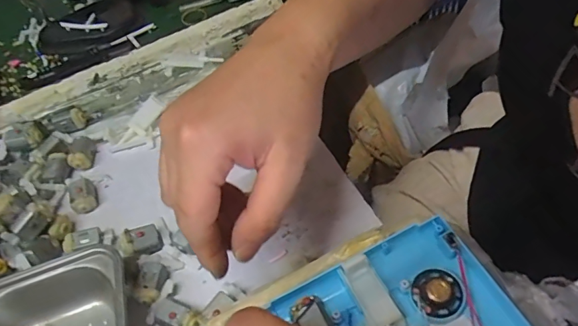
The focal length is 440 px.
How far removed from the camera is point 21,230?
0.332 m

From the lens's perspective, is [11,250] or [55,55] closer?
[11,250]

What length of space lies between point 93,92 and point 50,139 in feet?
0.216

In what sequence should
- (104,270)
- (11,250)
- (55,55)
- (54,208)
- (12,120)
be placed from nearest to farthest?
(104,270) < (11,250) < (54,208) < (12,120) < (55,55)

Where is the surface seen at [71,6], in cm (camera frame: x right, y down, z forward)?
(-27.2, -19.6, 55.1)

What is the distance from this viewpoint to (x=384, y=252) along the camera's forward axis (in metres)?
0.279

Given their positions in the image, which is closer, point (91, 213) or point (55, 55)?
point (91, 213)

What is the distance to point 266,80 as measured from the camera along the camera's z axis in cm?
21.6

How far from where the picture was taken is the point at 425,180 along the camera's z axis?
415mm

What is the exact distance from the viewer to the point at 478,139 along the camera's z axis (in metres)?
0.405

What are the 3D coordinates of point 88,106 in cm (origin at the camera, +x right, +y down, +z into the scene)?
(-20.0, -5.6, 43.9)

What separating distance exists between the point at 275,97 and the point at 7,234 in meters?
0.253

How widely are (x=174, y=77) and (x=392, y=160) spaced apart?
0.398 metres

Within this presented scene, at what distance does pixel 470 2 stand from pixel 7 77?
539mm

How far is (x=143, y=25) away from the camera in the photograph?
50.3cm

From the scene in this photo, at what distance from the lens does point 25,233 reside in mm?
335

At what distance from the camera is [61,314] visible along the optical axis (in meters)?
0.308

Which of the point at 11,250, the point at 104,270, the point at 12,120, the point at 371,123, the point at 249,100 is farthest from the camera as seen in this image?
the point at 371,123

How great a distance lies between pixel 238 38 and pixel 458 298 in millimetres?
338

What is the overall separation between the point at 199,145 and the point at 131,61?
11.87 inches

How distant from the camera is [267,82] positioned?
0.708 feet

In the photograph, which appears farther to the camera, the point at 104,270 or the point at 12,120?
the point at 12,120

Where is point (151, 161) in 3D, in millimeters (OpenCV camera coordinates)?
(-124, -2, 396)
